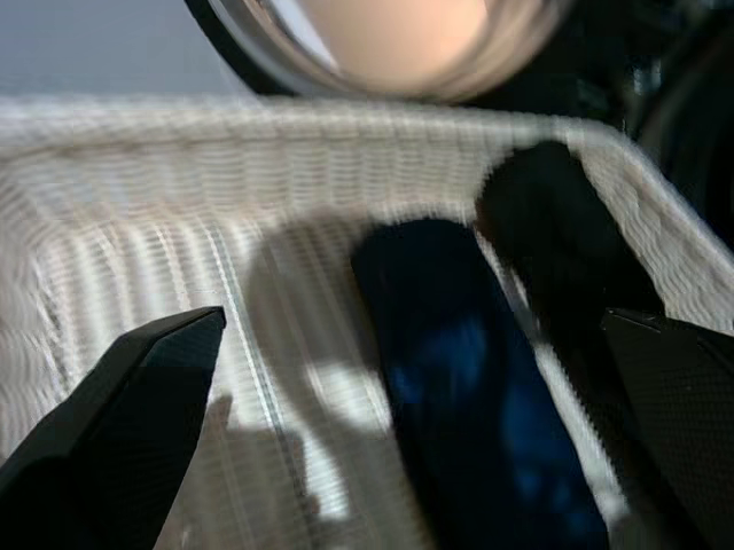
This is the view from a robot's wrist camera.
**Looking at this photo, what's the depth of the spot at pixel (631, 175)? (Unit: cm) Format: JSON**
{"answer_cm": 36.2}

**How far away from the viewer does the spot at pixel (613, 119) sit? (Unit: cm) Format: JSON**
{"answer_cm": 34.9}

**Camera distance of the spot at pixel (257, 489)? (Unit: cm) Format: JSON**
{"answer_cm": 20.1}

